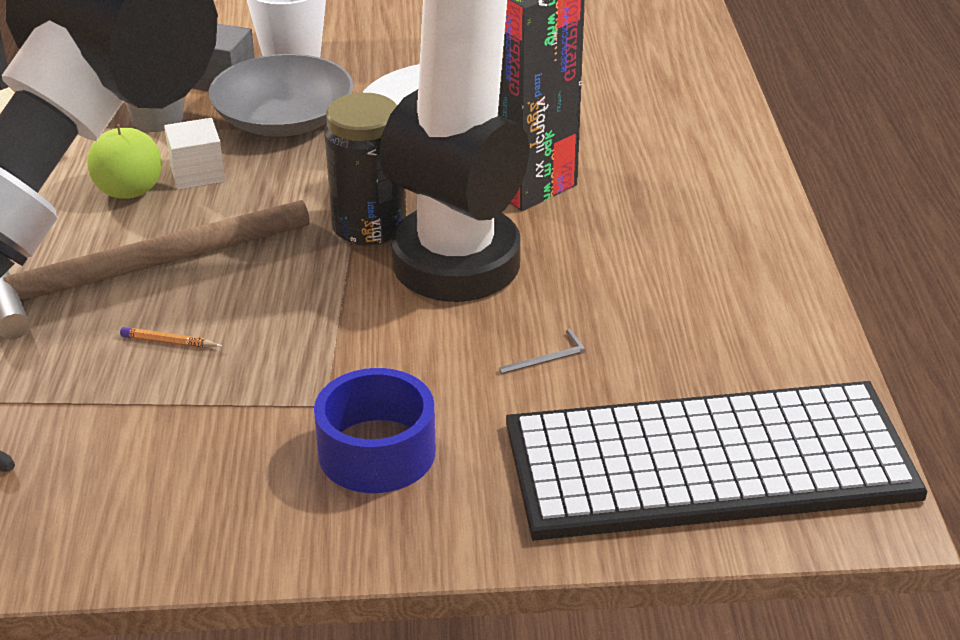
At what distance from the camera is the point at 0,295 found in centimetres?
132.7

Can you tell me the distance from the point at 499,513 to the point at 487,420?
0.106 metres

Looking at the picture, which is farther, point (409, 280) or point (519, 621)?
point (519, 621)

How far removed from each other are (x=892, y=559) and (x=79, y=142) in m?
0.921

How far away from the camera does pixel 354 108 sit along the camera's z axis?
137.5 centimetres

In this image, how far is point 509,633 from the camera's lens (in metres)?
2.167

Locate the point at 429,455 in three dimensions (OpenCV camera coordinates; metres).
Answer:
(-0.039, 0.105, 1.185)

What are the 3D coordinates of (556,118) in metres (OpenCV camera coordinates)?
(0.072, -0.189, 1.442)

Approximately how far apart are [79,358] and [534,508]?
0.427 m

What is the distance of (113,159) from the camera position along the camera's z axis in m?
1.450

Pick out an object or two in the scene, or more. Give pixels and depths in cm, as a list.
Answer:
- keyboard [708, 460]: 117.4 cm
- hex key [547, 357]: 129.2 cm

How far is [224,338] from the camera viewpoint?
1.320 meters

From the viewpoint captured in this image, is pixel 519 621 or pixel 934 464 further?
pixel 934 464

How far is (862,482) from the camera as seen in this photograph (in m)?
1.154

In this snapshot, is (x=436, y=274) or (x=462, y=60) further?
(x=436, y=274)

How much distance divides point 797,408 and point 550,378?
20.3cm

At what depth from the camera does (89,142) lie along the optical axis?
1.578 m

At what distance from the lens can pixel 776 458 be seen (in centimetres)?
117.9
